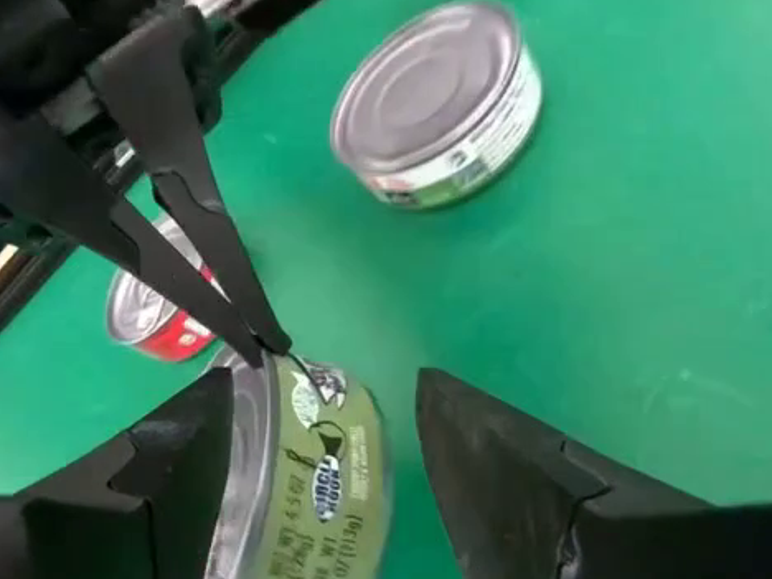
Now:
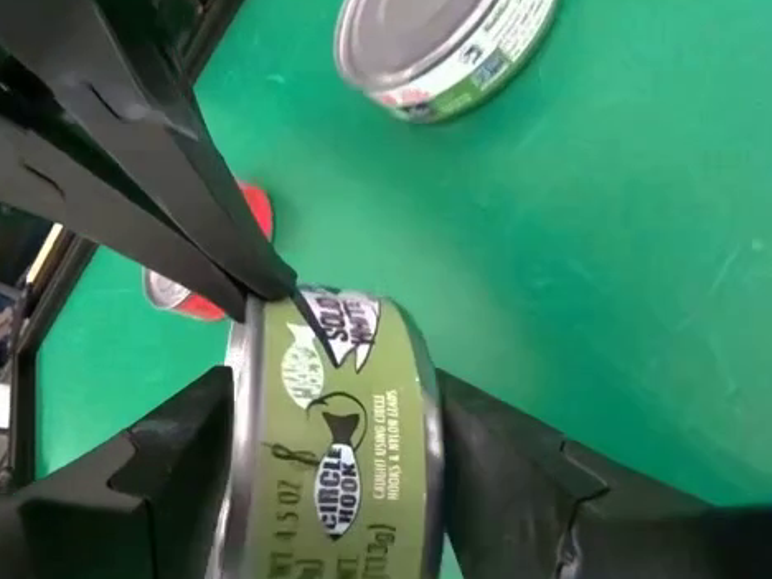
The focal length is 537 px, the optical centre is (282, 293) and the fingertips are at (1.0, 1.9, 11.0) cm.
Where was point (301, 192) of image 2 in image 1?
[276, 247]
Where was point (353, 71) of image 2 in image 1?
[345, 150]
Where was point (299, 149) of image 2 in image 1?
[280, 208]
